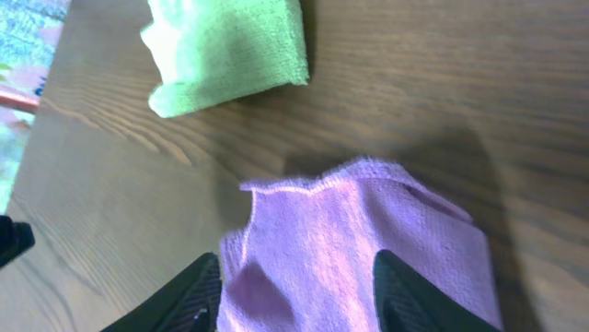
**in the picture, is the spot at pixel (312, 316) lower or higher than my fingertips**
lower

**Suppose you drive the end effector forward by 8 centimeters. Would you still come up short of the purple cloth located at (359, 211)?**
nope

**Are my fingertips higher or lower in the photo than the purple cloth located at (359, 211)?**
lower

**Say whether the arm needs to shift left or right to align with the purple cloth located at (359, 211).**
right

